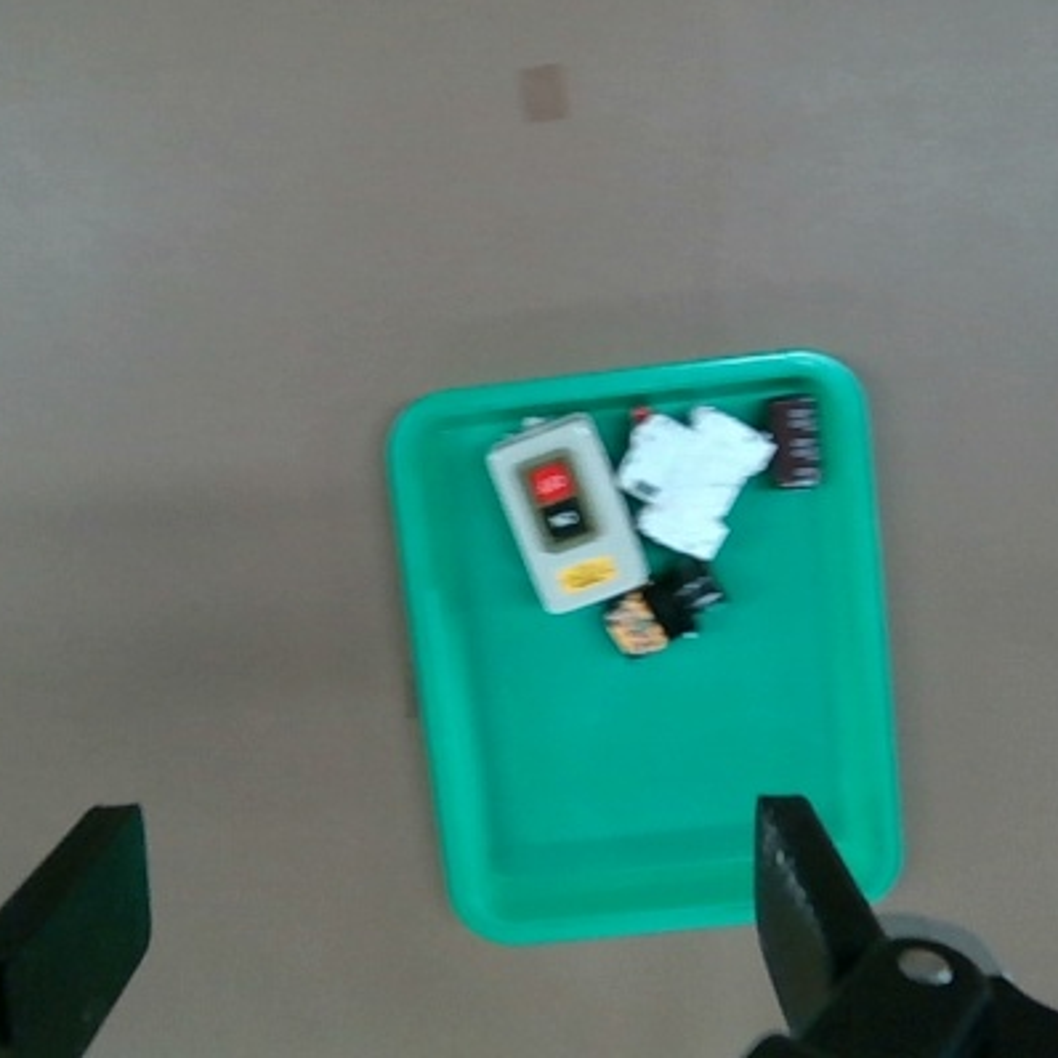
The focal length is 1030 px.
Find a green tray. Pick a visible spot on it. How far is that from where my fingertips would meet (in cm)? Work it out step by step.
Where the fingertips would meet: at (456, 821), depth ≈ 16.4 cm
Green tray: at (599, 777), depth ≈ 62.0 cm
Ahead = object depth - fingertip depth = 62.0 - 16.4 = 45.6 cm
Right of the fingertips ≈ 5.7 cm
Down from the fingertips ≈ 14.6 cm
Total distance = sqrt(ahead^2 + right^2 + down^2) = sqrt(45.6^2 + 5.7^2 + 14.6^2) = 48.2 cm
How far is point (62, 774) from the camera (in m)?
0.635
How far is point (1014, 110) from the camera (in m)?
0.560
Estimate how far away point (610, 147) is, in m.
0.570
